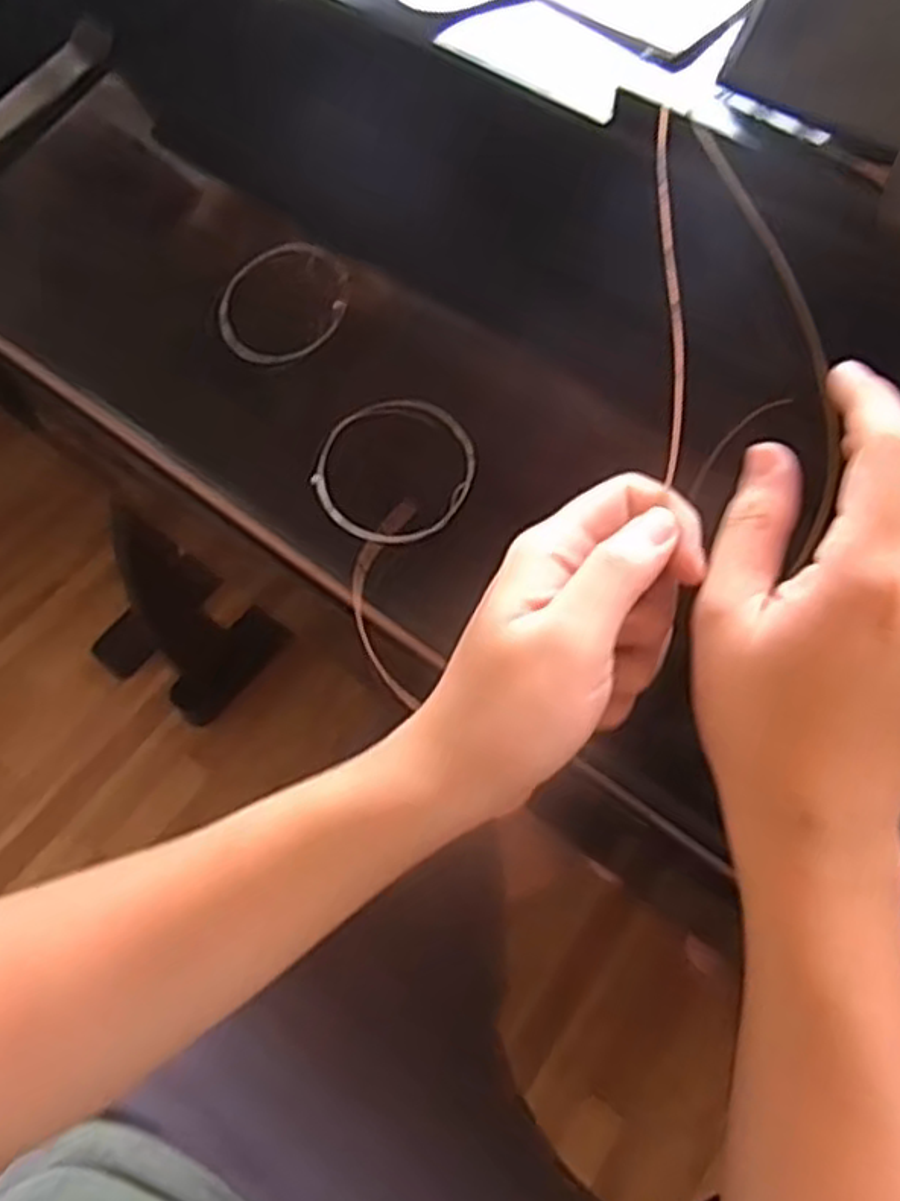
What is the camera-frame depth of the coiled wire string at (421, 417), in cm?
44.3
